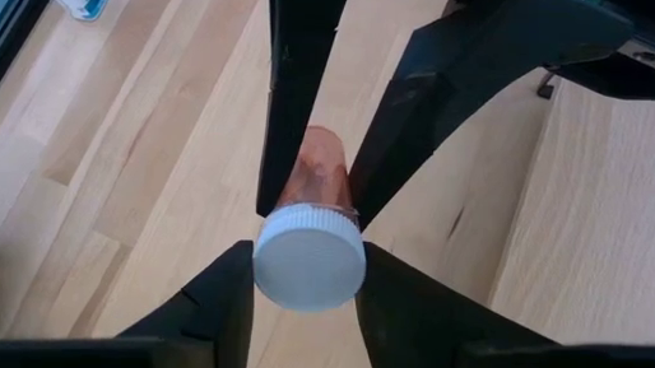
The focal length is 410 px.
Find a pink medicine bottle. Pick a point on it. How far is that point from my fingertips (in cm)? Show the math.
Where the fingertips would meet: at (305, 266), depth ≈ 11.0 cm
Pink medicine bottle: at (310, 254), depth ≈ 9.5 cm
Ahead = object depth − fingertip depth = 9.5 − 11.0 = -1.5 cm
Right of the fingertips ≈ 0.0 cm
Down from the fingertips ≈ -0.5 cm
Total distance = √(ahead² + right² + down²) = √((-1.5)² + 0.0² + (-0.5)²) = 1.6 cm
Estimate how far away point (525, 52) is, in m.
0.095
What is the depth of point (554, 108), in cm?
27.9
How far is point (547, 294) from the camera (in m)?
0.251
